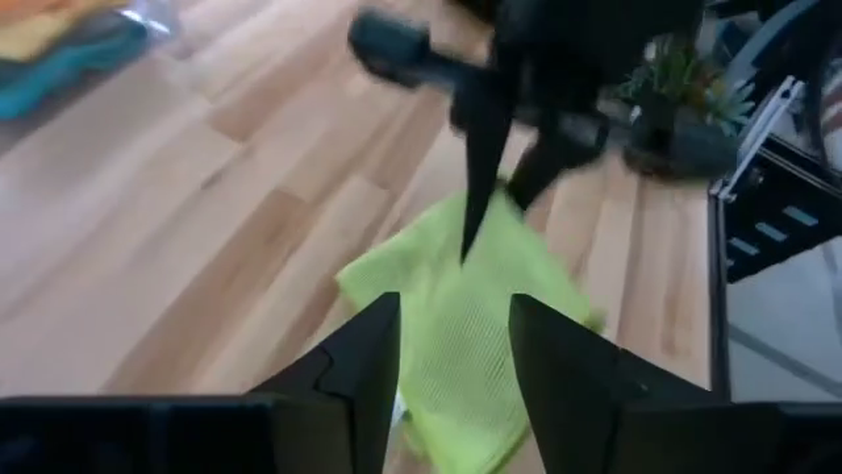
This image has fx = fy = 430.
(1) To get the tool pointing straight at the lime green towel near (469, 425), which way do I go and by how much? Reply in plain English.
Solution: Move 1.6 cm to the right and 13.6 cm down.
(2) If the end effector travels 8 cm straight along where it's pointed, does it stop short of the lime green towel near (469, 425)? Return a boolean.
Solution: True
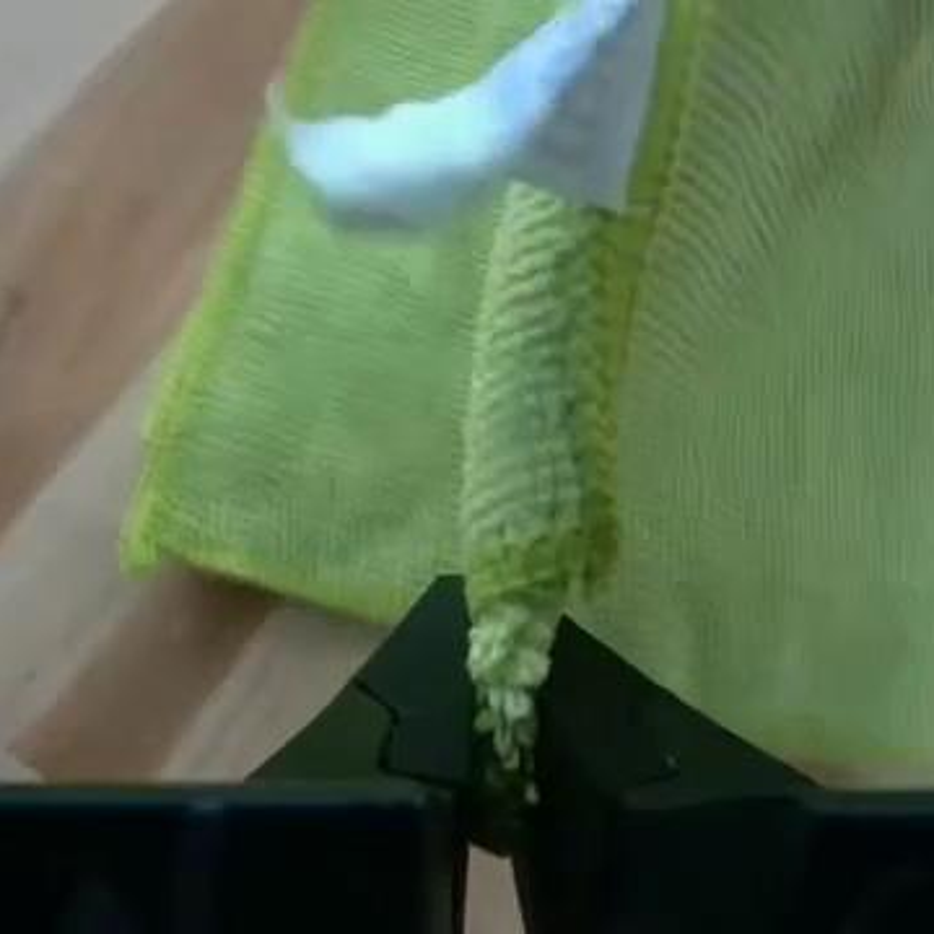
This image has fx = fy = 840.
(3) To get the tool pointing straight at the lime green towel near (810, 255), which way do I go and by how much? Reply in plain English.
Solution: Move 5.7 cm to the right and 4.2 cm up.
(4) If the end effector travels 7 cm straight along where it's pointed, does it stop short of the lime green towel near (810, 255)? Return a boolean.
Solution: False
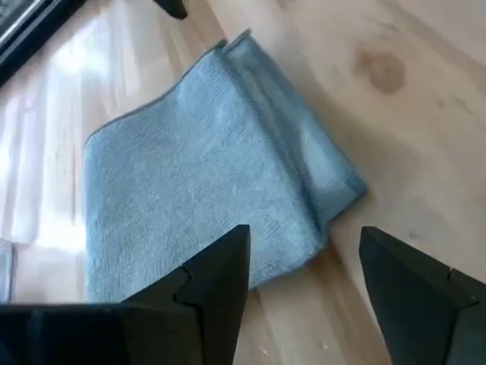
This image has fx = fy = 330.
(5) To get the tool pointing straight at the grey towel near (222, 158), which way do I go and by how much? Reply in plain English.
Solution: Move 4.4 cm to the left and 0.7 cm up.
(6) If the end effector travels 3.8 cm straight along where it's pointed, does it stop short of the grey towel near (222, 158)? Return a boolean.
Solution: True
